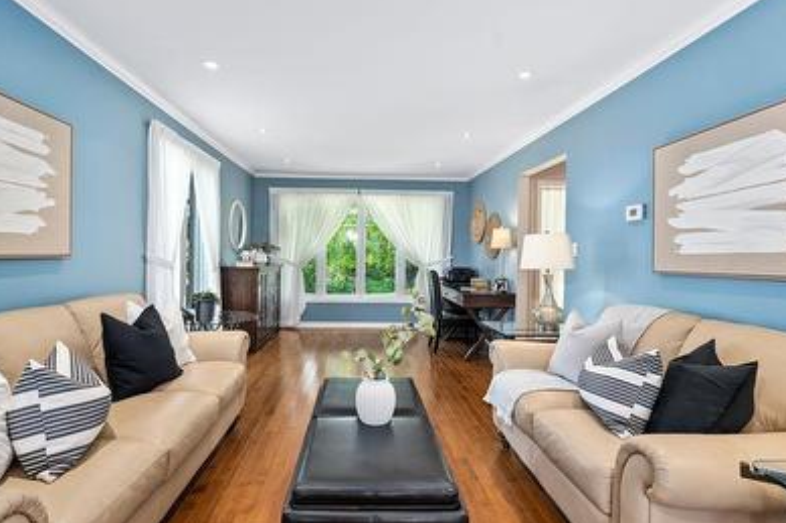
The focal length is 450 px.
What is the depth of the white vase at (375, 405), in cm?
209.2
